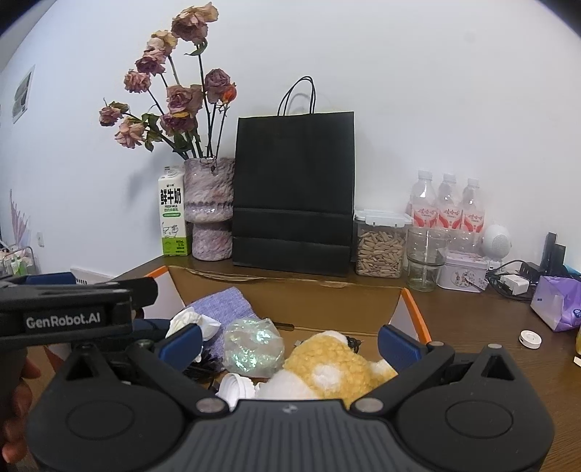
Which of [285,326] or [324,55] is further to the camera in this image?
[324,55]

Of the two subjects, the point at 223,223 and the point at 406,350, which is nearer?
the point at 406,350

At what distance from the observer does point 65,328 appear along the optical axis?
0.256 ft

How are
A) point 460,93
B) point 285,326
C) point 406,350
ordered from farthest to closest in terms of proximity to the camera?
point 460,93
point 285,326
point 406,350

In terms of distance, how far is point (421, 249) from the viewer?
493 mm

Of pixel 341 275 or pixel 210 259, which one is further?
pixel 210 259

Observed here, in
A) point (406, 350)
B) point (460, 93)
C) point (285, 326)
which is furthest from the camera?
point (460, 93)

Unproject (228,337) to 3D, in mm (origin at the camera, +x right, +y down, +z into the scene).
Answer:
(-59, 70, 244)

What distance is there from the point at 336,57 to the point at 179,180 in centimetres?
49.4

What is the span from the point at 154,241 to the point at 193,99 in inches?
20.02

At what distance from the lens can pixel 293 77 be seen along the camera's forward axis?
21.64 inches

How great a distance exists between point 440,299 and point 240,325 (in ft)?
1.226

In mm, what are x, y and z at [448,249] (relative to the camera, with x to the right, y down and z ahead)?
(334, -28, 506)

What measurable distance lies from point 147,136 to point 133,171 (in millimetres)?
302

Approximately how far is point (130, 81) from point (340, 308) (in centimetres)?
65.1

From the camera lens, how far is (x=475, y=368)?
0.065m

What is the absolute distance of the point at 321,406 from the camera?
2.19 inches

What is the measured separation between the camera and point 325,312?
0.338 meters

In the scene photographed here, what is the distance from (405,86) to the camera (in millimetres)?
491

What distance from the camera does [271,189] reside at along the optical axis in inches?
21.46

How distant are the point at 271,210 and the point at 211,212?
142 mm

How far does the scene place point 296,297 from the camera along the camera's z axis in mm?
342

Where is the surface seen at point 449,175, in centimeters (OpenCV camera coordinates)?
(35.8, -19.6, 51.7)
